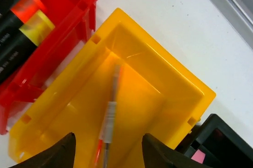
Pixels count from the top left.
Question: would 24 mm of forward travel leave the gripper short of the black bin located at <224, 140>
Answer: No.

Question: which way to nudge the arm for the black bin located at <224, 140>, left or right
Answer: right

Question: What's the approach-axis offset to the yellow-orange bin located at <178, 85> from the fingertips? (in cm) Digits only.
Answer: 5.4

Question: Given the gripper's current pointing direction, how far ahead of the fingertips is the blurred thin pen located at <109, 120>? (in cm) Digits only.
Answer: 5.4

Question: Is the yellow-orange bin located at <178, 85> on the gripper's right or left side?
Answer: right

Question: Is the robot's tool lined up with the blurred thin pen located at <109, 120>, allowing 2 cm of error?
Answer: No.

